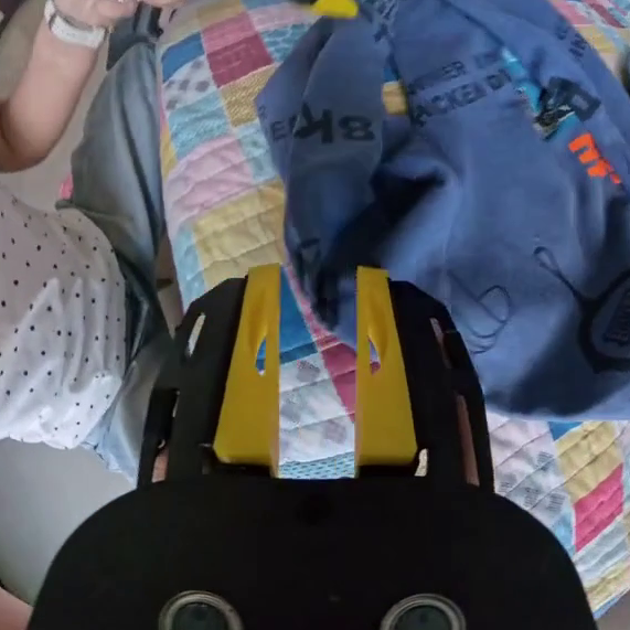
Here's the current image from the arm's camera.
### distance from camera to pixel (513,182)?
Options: 18.9 cm | 34.6 cm
18.9 cm

### Looking at this photo, what's the depth of pixel (116,455)?
Options: 68.4 cm | 10.4 cm | 36.5 cm | 19.5 cm
36.5 cm

### delta depth pixel (127,319) vs pixel (513,466)?
Options: 20.7 cm | 29.1 cm | 41.0 cm
20.7 cm

### What's the depth of pixel (179,230) in this frame?
Options: 53.9 cm | 79.7 cm | 24.7 cm | 36.5 cm
24.7 cm

### From the camera's point of view, which is nearer: pixel (418,322) or pixel (185,31)?
Options: pixel (418,322) | pixel (185,31)
pixel (418,322)

### What is the distance between pixel (116,455) and pixel (418,322), measured point to point?
Options: 46.0 cm | 26.7 cm | 79.2 cm
46.0 cm

